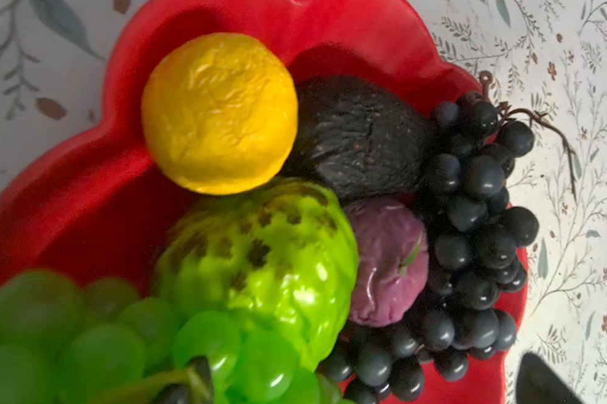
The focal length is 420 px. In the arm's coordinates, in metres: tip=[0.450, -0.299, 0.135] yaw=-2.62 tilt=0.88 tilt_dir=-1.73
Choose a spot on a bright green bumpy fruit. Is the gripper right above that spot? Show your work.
Bright green bumpy fruit: at (260, 255)
Going straight down, the gripper lands at: (275, 341)
Gap right in the image ≈ -0.003 m
Gap up in the image ≈ 0.023 m
Image right, in the arm's axes = (cos(yaw), sin(yaw)) = (cos(-2.62), sin(-2.62)) = (-0.867, -0.498)
Image up, in the arm's axes = (-sin(yaw), cos(yaw)) = (0.498, -0.867)
Move = gap right × image right + gap up × image up = -0.003 × (-0.867, -0.498) + 0.023 × (0.498, -0.867) = (0.014, -0.018) m
Target = tip + move = (0.450, -0.299) + (0.014, -0.018) = (0.464, -0.317) m
Length of the move = √(0.014² + (-0.018)²) = 0.023 m
Lined up (within 0.02 m)? 0.023 ≥ 0.02, so no
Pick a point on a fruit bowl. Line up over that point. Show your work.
Fruit bowl: at (88, 209)
Going straight down, the gripper lands at: (275, 341)
Gap right in the image ≈ -0.048 m
Gap up in the image ≈ 0.037 m
Image right, in the arm's axes = (cos(yaw), sin(yaw)) = (cos(-2.62), sin(-2.62)) = (-0.867, -0.498)
Image up, in the arm's axes = (-sin(yaw), cos(yaw)) = (0.498, -0.867)
Move = gap right × image right + gap up × image up = -0.048 × (-0.867, -0.498) + 0.037 × (0.498, -0.867) = (0.060, -0.008) m
Target = tip + move = (0.450, -0.299) + (0.060, -0.008) = (0.510, -0.307) m
Length of the move = √(0.060² + (-0.008)²) = 0.061 m
Lined up before the move (within 0.02 m)? 0.061 ≥ 0.02, so no
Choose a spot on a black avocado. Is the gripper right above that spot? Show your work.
Black avocado: at (363, 145)
Going straight down, the gripper lands at: (275, 341)
Gap right in the image ≈ 0.051 m
Gap up in the image ≈ 0.064 m
Image right, in the arm's axes = (cos(yaw), sin(yaw)) = (cos(-2.62), sin(-2.62)) = (-0.867, -0.498)
Image up, in the arm's axes = (-sin(yaw), cos(yaw)) = (0.498, -0.867)
Move = gap right × image right + gap up × image up = 0.051 × (-0.867, -0.498) + 0.064 × (0.498, -0.867) = (-0.012, -0.081) m
Target = tip + move = (0.450, -0.299) + (-0.012, -0.081) = (0.438, -0.380) m
Length of the move = √((-0.012)² + (-0.081)²) = 0.082 m
Lined up (within 0.02 m)? 0.082 ≥ 0.02, so no
